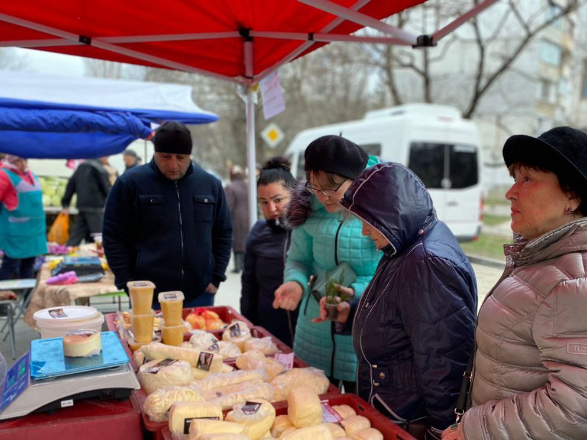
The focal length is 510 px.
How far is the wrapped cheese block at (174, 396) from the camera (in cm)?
169.9
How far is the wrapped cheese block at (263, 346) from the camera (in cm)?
240.6
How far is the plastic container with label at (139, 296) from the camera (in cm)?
242.2
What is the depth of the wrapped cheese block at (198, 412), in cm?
159.5
